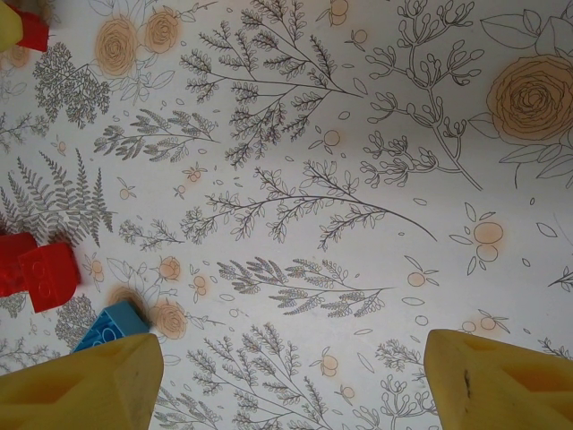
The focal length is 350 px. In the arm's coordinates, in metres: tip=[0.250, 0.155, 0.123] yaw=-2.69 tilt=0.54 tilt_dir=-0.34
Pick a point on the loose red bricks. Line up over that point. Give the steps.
Loose red bricks: pixel (40, 273)
Spot straight below the gripper: (367, 264)
Gap right in the image ≈ -0.247 m
Gap up in the image ≈ -0.018 m
Image right, in the arm's axes = (cos(yaw), sin(yaw)) = (cos(-2.69), sin(-2.69)) = (-0.900, -0.436)
Image up, in the arm's axes = (-sin(yaw), cos(yaw)) = (0.436, -0.900)
Move = gap right * image right + gap up * image up = -0.247 * (-0.900, -0.436) + (-0.018) * (0.436, -0.900) = (0.214, 0.124) m
New position = tip + move = (0.250, 0.155) + (0.214, 0.124) = (0.464, 0.279) m
Length of the move = sqrt(0.214^2 + 0.124^2) = 0.247 m
Lined up before moving (within 0.02 m)? 0.247 >= 0.02, so no
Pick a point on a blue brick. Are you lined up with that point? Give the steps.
Blue brick: pixel (112, 323)
Spot straight below the gripper: (367, 264)
Gap right in the image ≈ -0.187 m
Gap up in the image ≈ -0.054 m
Image right, in the arm's axes = (cos(yaw), sin(yaw)) = (cos(-2.69), sin(-2.69)) = (-0.900, -0.436)
Image up, in the arm's axes = (-sin(yaw), cos(yaw)) = (0.436, -0.900)
Move = gap right * image right + gap up * image up = -0.187 * (-0.900, -0.436) + (-0.054) * (0.436, -0.900) = (0.145, 0.130) m
New position = tip + move = (0.250, 0.155) + (0.145, 0.130) = (0.395, 0.285) m
Length of the move = sqrt(0.145^2 + 0.130^2) = 0.195 m
Lined up (within 0.02 m)? 0.195 >= 0.02, so no
